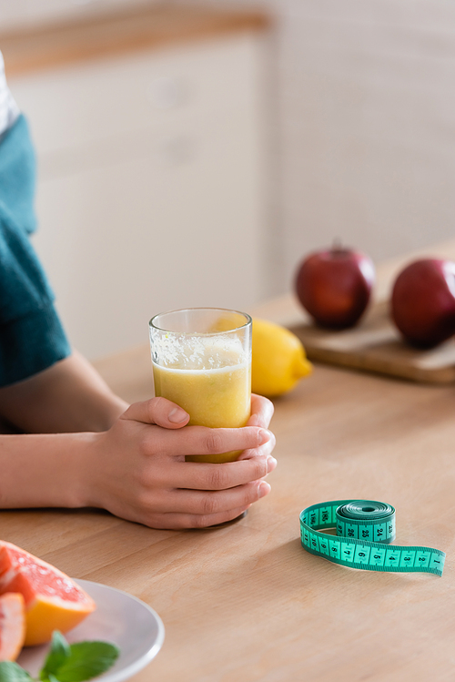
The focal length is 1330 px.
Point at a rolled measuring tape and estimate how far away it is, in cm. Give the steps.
Position in the image: (362, 538)
Endpoints: (300, 516), (442, 565)
Apparent span = sqrt((442 - 300)**2 + (565 - 516)**2) = 150 px
True span ~ 10.0 cm
Distance from the camera = focal length * true span / apparent span = 1330 * 10.0 / 150 = 88.7 cm
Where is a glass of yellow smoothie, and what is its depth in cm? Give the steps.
Position in the image: (204, 368)
Endpoints: (187, 310), (231, 461)
Apparent span = sqrt((231 - 187)**2 + (461 - 310)**2) = 157 px
True span ~ 10.8 cm
Distance from the camera = focal length * true span / apparent span = 1330 * 10.8 / 157 = 91.5 cm
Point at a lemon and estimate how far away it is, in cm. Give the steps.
Position in the image: (276, 360)
Endpoints: (271, 322), (281, 394)
Apparent span = sqrt((281 - 271)**2 + (394 - 322)**2) = 73 px
True span ~ 6.1 cm
Distance from the camera = focal length * true span / apparent span = 1330 * 6.1 / 73 = 111.1 cm
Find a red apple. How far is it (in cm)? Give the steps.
Position in the image: (335, 286)
Endpoints: (322, 326), (347, 249)
Apparent span = sqrt((347 - 322)**2 + (326 - 249)**2) = 81 px
True span ~ 7.6 cm
Distance from the camera = focal length * true span / apparent span = 1330 * 7.6 / 81 = 124.8 cm
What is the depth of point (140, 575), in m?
0.88
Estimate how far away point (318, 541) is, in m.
0.89
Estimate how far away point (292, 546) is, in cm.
90.0
